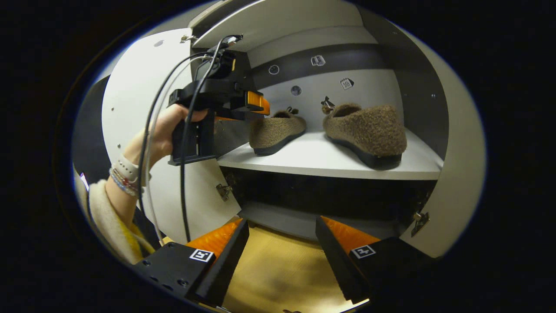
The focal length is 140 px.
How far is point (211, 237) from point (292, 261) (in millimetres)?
339

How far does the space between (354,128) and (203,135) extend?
202mm

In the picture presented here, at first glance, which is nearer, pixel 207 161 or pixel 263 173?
pixel 207 161

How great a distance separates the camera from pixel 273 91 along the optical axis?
45.6cm

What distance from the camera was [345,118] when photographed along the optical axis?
0.167 m

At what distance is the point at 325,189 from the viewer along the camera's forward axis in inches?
16.58

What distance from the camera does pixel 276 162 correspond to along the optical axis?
0.814 feet

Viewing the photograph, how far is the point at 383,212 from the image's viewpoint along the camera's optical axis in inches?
9.90

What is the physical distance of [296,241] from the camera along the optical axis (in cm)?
37.1

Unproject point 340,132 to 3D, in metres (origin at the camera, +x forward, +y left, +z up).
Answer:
(0.201, -0.097, 0.050)

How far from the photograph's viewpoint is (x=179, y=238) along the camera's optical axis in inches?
8.95

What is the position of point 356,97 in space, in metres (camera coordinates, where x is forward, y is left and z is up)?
(0.328, -0.233, 0.213)

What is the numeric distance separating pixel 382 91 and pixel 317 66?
221 mm

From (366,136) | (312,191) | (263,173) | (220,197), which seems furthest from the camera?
(263,173)

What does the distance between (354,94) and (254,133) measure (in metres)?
0.322

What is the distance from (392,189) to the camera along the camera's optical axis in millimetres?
312

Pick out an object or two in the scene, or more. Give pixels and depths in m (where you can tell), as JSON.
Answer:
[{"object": "cabinet shelf", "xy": [321, 158], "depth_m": 0.219}, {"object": "shoe cabinet", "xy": [456, 143]}]

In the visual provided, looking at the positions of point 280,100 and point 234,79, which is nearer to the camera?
point 234,79
